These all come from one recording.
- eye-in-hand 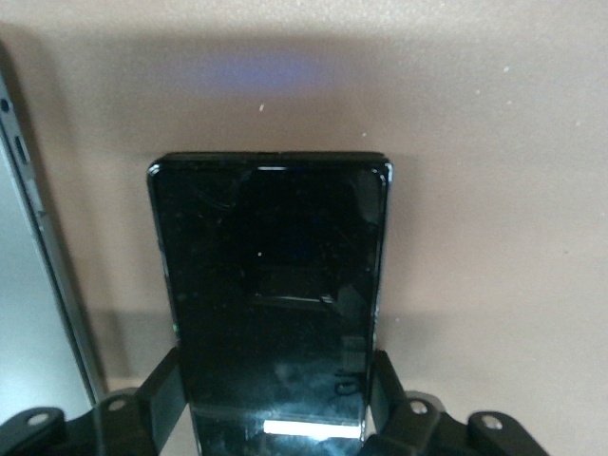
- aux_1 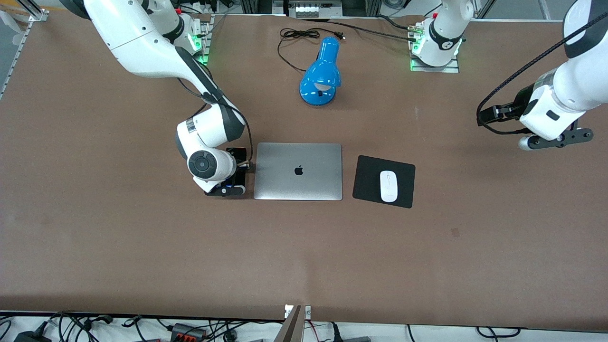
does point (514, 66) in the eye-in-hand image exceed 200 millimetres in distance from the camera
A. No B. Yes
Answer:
A
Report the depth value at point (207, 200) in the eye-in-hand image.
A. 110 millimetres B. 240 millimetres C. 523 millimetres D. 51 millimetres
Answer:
A
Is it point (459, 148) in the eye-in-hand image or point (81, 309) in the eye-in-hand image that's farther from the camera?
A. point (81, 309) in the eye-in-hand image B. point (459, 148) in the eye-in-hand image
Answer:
A
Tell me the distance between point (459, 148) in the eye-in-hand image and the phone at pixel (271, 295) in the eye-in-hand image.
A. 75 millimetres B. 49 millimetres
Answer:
A
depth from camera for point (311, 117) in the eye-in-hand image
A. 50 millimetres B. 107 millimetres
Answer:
B
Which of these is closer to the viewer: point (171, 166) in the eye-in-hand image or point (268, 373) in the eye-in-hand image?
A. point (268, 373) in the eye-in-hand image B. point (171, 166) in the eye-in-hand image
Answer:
B
